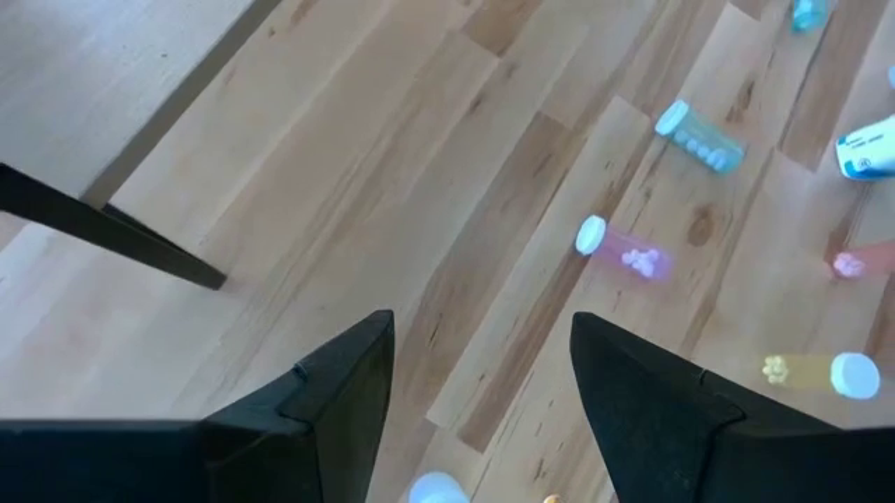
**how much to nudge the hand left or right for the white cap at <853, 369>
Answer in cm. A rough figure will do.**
right 23 cm

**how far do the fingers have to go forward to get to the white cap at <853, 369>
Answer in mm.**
135 mm

